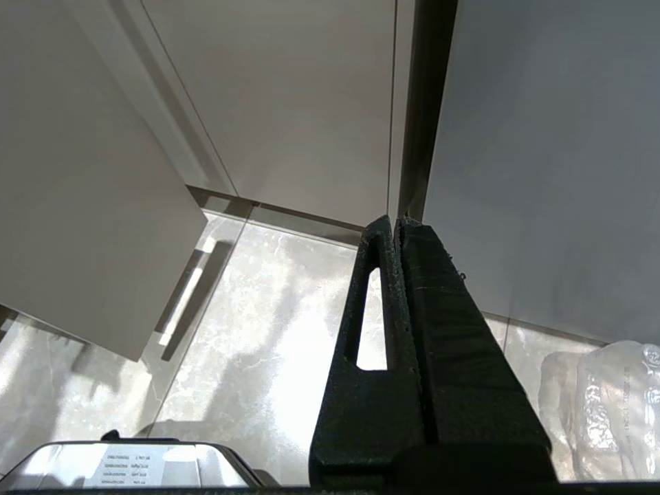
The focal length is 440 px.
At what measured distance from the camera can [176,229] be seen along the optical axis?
84.6 centimetres

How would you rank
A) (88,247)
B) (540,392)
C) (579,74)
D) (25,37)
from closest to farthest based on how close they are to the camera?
(579,74) → (25,37) → (88,247) → (540,392)

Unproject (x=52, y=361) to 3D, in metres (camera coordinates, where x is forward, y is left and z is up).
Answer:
(0.916, 0.555, -0.230)

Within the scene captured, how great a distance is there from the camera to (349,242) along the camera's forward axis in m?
0.977

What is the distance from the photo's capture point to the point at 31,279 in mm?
583

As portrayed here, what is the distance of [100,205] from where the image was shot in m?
0.660

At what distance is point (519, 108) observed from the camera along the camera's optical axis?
0.399 m

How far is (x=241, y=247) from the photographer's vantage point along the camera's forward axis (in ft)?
3.235

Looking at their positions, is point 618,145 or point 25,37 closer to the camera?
point 618,145

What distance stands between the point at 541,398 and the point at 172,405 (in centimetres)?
73.1

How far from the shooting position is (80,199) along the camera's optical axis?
624 millimetres

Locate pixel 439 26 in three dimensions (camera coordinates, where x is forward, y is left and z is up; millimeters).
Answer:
(475, -121, 243)

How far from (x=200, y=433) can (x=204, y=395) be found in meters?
0.068

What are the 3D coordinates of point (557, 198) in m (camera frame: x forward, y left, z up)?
(0.492, -0.264, 0.057)

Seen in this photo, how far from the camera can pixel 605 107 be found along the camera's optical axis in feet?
1.197

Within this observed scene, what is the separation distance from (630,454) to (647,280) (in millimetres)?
328

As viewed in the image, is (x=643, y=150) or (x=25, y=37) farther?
(x=25, y=37)

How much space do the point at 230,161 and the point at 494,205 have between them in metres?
0.484

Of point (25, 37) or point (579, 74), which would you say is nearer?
point (579, 74)

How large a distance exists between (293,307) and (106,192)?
41.7 cm

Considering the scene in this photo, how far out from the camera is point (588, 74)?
34.4cm

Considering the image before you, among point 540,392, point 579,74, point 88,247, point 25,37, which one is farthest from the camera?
point 540,392

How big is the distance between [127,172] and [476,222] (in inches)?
20.68
